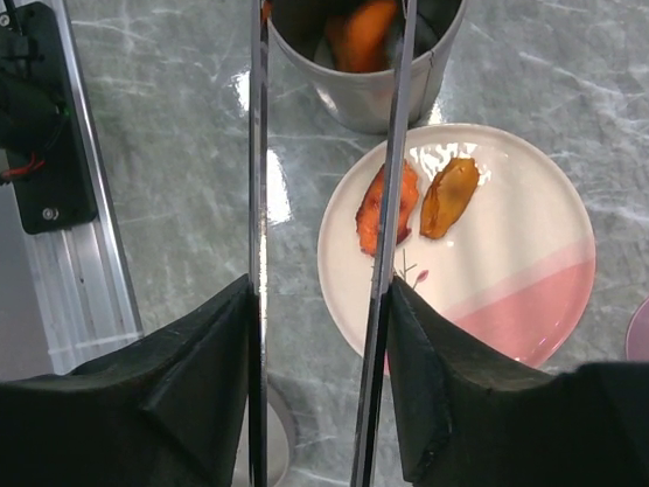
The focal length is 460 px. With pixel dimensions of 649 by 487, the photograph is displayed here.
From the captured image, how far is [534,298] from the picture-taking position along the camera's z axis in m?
0.35

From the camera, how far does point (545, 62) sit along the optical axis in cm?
34.6

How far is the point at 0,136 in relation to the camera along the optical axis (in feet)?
1.11

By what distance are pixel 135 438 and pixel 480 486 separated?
46 millimetres

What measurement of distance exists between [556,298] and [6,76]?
443mm

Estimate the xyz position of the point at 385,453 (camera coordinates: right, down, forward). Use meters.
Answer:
(0.051, 0.175, 0.387)

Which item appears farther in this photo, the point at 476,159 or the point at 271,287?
the point at 271,287

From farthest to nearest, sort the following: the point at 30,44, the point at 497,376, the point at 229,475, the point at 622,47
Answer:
the point at 30,44, the point at 622,47, the point at 229,475, the point at 497,376

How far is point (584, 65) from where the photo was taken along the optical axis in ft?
1.12

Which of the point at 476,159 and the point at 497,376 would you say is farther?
the point at 476,159

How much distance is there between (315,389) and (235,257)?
13.1cm

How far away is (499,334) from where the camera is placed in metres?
0.36

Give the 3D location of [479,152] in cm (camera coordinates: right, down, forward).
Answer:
(12.0, -7.1, 35.0)

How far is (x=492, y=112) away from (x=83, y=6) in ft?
1.21

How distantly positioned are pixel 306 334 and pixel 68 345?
0.734ft

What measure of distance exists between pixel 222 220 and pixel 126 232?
9.1 centimetres

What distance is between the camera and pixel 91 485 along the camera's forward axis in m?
0.06

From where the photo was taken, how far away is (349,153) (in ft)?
1.23

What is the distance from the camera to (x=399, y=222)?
0.35 metres

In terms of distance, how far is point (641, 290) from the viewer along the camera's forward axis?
346 mm

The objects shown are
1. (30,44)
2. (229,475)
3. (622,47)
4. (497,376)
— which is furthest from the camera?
(30,44)

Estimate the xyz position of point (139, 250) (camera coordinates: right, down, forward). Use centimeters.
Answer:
(-16.4, 0.6, 41.2)

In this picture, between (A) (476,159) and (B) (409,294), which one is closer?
(B) (409,294)
